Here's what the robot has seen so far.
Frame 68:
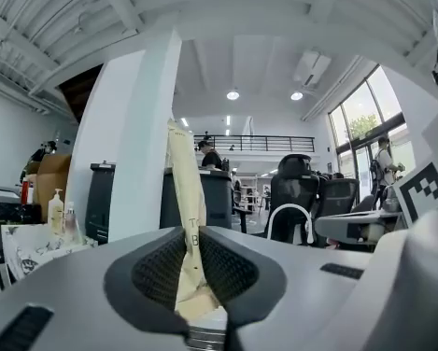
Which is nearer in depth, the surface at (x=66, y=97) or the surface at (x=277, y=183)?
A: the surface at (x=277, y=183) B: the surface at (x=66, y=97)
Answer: A
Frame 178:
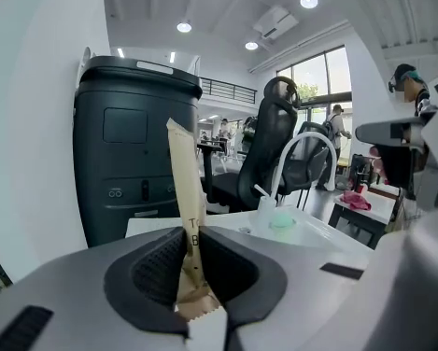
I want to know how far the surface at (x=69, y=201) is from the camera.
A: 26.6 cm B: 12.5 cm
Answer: A
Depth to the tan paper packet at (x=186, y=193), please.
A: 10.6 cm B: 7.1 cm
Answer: A
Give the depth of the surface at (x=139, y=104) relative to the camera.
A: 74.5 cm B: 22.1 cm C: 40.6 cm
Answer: C
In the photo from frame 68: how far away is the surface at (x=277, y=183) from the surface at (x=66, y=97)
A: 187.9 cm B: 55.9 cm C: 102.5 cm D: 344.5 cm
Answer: D
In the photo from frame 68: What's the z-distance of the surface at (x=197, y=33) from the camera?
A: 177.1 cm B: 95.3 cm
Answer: B
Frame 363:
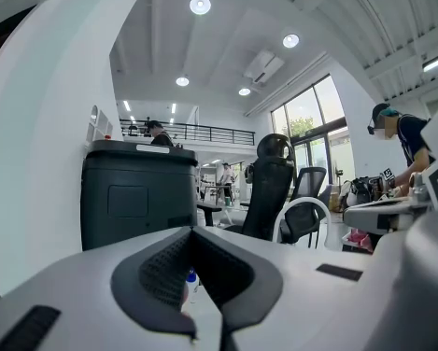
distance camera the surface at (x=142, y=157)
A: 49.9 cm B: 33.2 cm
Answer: A
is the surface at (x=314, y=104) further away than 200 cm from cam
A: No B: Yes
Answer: B
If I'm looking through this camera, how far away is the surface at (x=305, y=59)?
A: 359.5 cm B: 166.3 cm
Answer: A
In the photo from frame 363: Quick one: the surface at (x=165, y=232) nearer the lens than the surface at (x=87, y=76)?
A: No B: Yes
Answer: B
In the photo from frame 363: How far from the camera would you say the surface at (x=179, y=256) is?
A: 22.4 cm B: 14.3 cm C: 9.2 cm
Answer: C
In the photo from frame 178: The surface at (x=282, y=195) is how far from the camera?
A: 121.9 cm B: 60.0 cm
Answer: A
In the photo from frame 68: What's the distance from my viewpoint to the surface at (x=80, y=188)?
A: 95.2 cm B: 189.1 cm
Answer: A
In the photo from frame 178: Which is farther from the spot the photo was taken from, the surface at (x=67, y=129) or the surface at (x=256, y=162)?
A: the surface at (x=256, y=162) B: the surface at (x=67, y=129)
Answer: A
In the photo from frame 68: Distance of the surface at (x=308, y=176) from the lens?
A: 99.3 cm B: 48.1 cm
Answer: A
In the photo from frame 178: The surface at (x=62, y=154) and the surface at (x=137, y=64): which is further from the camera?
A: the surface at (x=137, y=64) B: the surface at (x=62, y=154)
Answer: A
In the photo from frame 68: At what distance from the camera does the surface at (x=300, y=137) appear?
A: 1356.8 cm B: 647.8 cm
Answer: B
